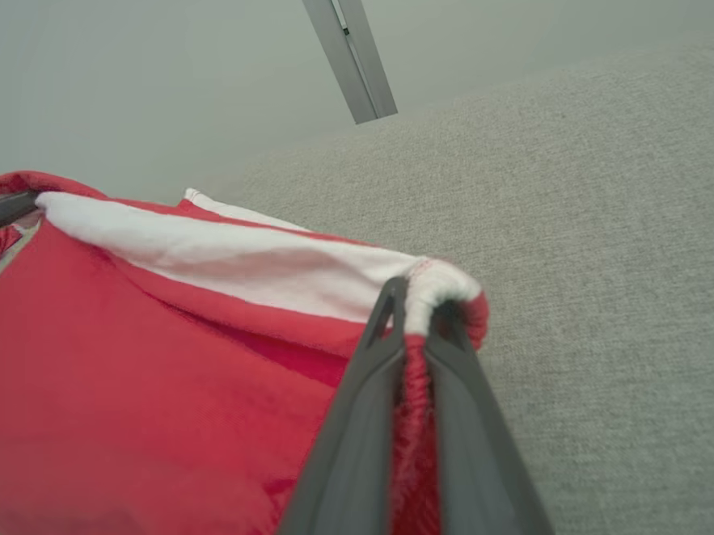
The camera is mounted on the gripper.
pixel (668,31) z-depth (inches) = 19.1
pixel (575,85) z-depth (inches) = 10.1
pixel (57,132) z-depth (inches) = 30.1
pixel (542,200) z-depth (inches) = 7.1
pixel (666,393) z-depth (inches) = 4.2
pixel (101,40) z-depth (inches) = 25.0
